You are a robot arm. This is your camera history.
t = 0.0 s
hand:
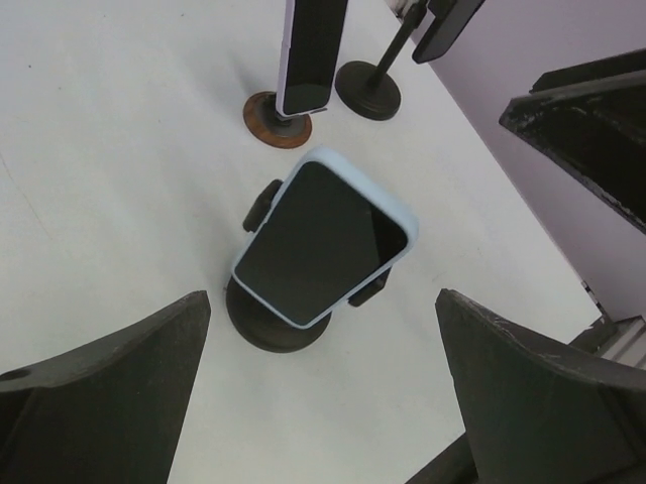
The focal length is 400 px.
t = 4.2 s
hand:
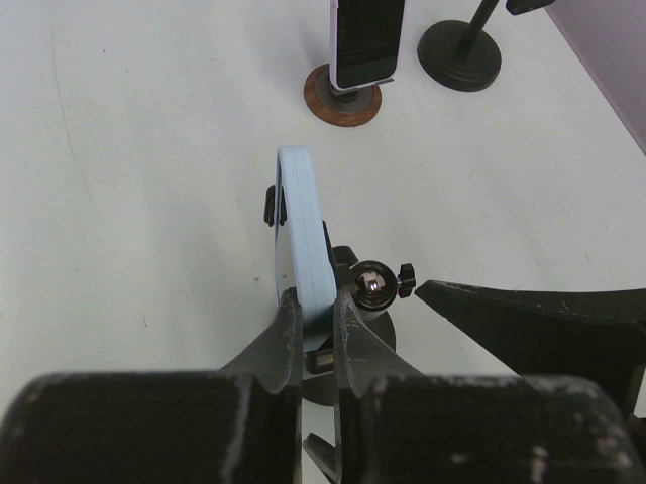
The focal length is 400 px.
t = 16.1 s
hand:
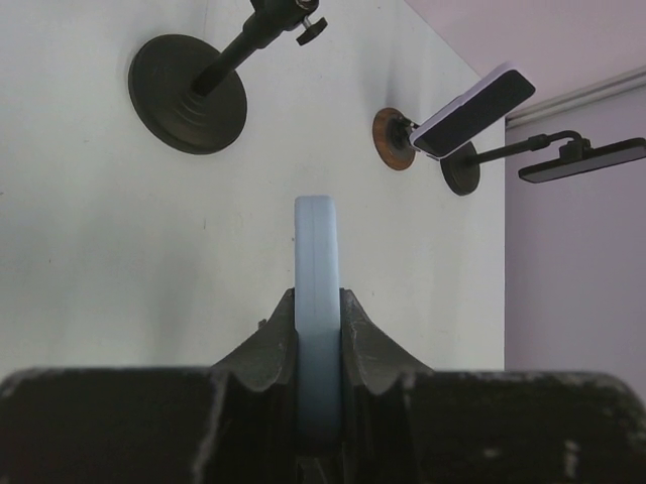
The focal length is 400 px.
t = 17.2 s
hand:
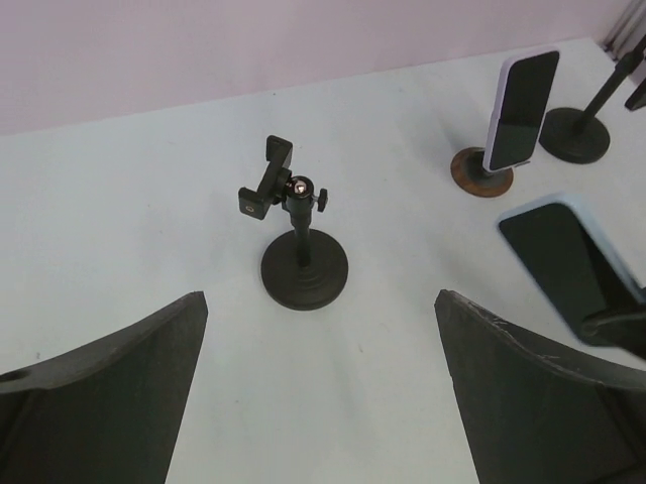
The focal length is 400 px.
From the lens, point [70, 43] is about 20.6 inches away.
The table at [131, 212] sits 21.7 inches from the camera.
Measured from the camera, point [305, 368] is 17.9 inches away.
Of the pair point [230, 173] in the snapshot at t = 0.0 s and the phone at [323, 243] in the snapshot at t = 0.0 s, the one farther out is point [230, 173] in the snapshot at t = 0.0 s.
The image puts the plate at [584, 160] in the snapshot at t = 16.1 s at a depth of 20.2 inches.
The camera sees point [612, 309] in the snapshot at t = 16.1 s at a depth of 27.5 inches.
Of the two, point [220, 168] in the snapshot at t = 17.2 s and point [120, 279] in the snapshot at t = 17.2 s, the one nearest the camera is point [120, 279] in the snapshot at t = 17.2 s.
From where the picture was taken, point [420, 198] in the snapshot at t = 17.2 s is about 22.6 inches away.
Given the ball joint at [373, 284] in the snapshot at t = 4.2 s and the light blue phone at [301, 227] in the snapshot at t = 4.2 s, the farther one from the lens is the ball joint.
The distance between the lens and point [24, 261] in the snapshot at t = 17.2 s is 20.1 inches.
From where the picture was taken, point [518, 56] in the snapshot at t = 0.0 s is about 26.4 inches away.
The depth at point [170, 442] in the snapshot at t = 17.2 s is 4.5 inches.
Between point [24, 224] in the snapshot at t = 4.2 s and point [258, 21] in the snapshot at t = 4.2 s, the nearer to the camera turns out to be point [24, 224] in the snapshot at t = 4.2 s.
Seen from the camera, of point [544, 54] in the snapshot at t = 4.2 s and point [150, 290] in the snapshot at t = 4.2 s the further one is point [544, 54] in the snapshot at t = 4.2 s.
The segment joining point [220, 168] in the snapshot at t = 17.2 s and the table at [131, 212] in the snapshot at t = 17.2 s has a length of 5.5 inches.
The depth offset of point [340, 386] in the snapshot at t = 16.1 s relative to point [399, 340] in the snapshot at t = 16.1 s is -17.7 inches.
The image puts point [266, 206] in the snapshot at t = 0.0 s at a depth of 9.3 inches.
